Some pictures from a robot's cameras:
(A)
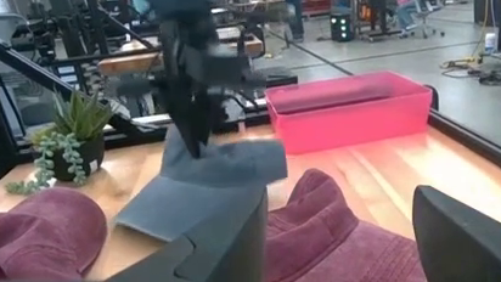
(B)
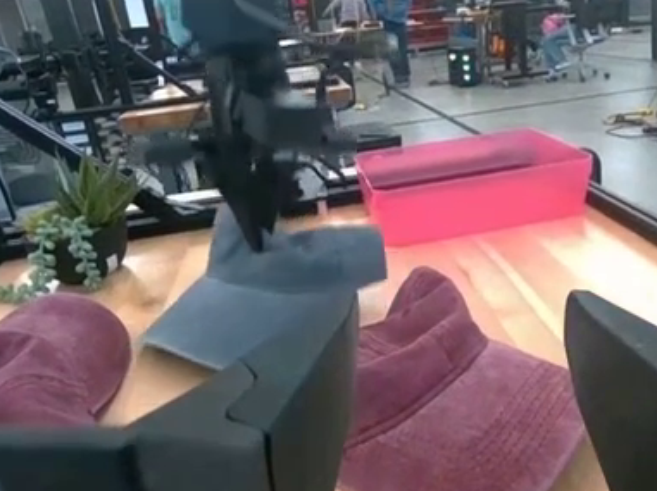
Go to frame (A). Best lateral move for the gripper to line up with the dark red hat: left.
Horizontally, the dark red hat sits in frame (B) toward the left.
